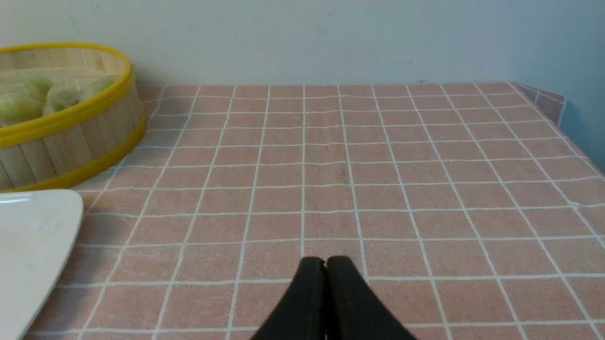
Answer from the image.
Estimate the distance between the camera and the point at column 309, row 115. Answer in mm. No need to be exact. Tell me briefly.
535 millimetres.
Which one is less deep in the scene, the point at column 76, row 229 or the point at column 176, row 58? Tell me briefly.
The closer one is the point at column 76, row 229.
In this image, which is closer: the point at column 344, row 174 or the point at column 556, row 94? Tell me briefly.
That would be the point at column 344, row 174.
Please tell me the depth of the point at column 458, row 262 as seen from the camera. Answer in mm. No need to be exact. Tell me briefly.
About 330 millimetres.
